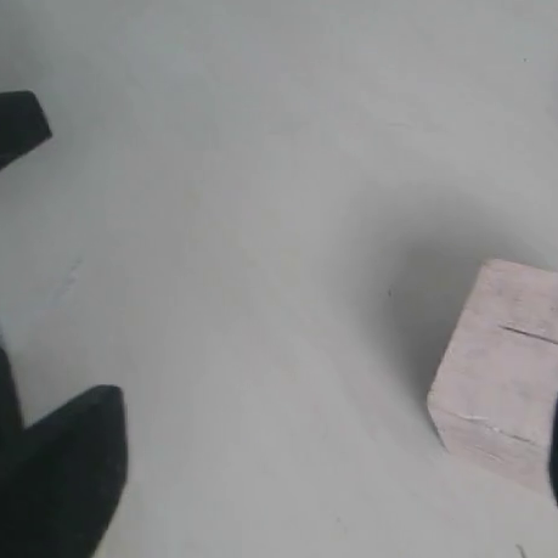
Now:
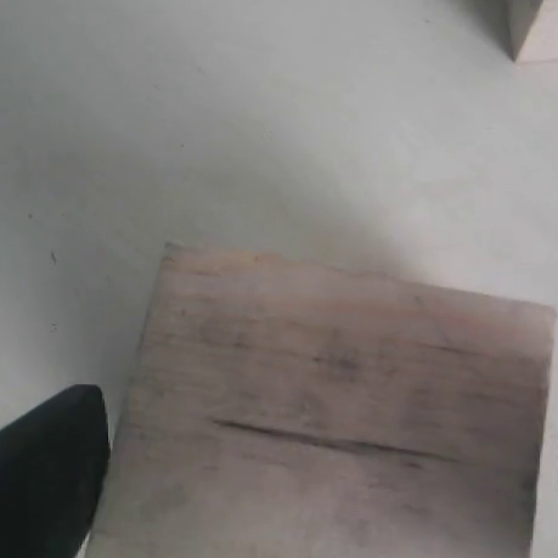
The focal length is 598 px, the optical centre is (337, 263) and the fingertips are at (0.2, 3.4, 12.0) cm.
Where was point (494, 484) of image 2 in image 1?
out of view
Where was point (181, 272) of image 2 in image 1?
[491, 269]
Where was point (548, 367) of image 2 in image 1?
out of view
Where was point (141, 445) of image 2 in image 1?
[466, 331]
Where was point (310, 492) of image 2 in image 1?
[542, 359]
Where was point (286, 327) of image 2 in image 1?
[538, 295]
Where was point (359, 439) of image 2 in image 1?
out of view
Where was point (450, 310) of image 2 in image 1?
out of view
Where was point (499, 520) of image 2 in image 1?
out of view
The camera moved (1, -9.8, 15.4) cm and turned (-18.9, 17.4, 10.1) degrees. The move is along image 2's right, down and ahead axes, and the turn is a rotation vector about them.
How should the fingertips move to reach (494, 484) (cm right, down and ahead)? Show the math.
In image 1: out of view, so can't triangulate
Depth ≈ 11.0 cm
Right of the camera = (x - centre x) · depth / focal length = (494 - 337) · 11.0 / 598 = 2.9 cm
Down from the camera = (y - centre y) · depth / focal length = (484 - 263) · 11.0 / 598 = 4.1 cm
From the fingertips = (right, down, depth) - fingertips = (2.9, 4.1, 11.0) - (0.2, 3.4, 12.0) = (2.7, 0.7, -1.0) cm
If I closed now, would that point be between the fingertips? maybe
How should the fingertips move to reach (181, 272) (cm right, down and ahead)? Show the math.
In image 1: (491, 269)
Lens distortion: small
Corrected for the turn = (491, 269) rotated by (18.9, -17.4, -10.1) degrees = (289, 55)
Shift in y = 55 - 272 = -217 px
Pixels from centre = 55 - 263 = -208 px
Depth = (focal length · move down - pixels from centre · move ahead) / shift = (598 · (-9.8) - (-208) · 15.4) / (-217) = (-5860.4 - (-3203.2)) / (-217) = -2657.2 / (-217) = 12.2 cm
Right of the camera = (x - centre x) · depth / focal length = (181 - 337) · 12.2 / 598 = -3.2 cm
Down from the camera = (y - centre y) · depth / focal length = (272 - 263) · 12.2 / 598 = 0.2 cm
From the fingertips = (right, down, depth) - fingertips = (-3.2, 0.2, 12.2) - (0.2, 3.4, 12.0) = (-3.4, -3.2, 0.2) cm
If I closed now, would that point be between the fingertips? no
